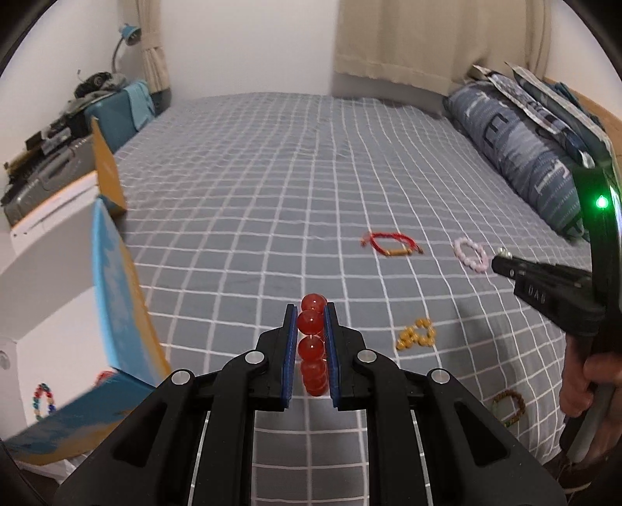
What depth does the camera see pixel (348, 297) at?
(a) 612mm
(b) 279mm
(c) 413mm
b
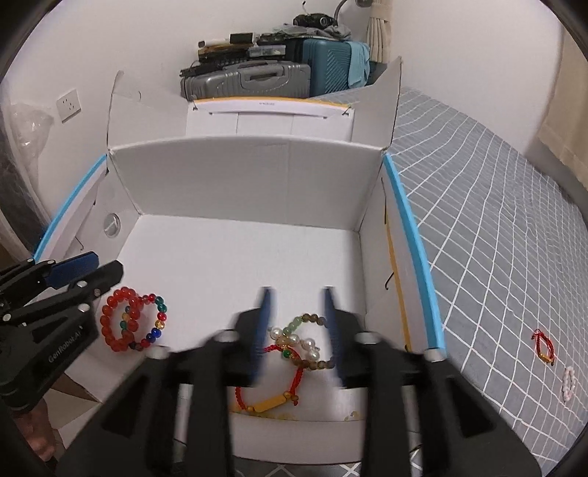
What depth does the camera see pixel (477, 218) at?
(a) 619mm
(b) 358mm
b
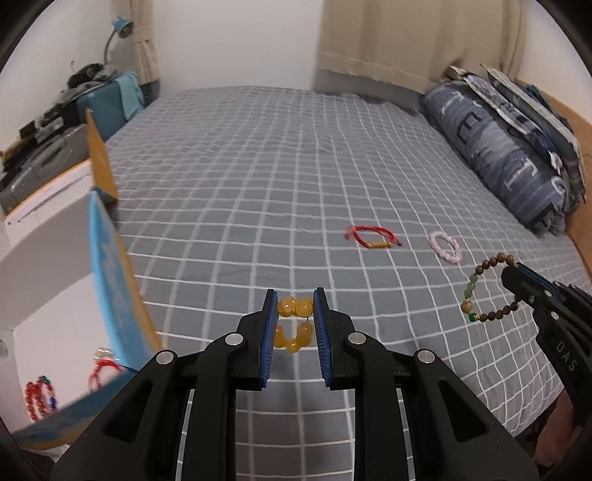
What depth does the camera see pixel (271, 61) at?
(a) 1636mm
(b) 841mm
b
